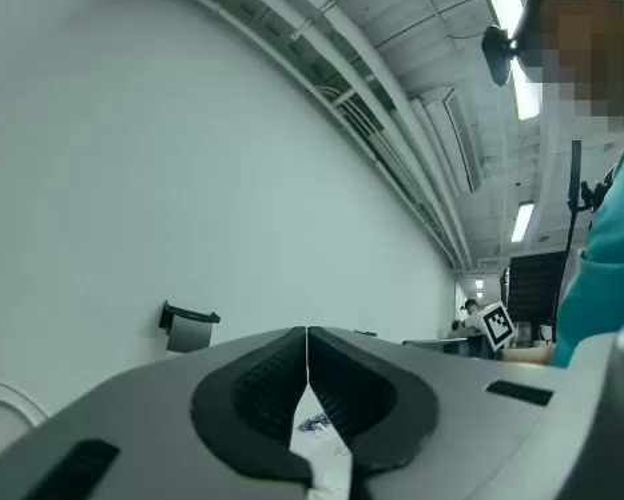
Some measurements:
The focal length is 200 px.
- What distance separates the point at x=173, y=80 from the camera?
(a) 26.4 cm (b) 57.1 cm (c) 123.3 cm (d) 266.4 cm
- b
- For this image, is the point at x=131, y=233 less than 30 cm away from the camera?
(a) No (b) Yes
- a
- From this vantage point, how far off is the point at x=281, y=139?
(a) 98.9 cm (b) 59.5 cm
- a
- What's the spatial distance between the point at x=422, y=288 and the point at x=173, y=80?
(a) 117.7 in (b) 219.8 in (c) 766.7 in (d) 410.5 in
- a
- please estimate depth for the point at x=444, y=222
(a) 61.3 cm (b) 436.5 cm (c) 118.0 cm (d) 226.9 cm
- d
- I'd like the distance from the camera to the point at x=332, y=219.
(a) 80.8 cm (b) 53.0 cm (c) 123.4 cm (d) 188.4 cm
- c
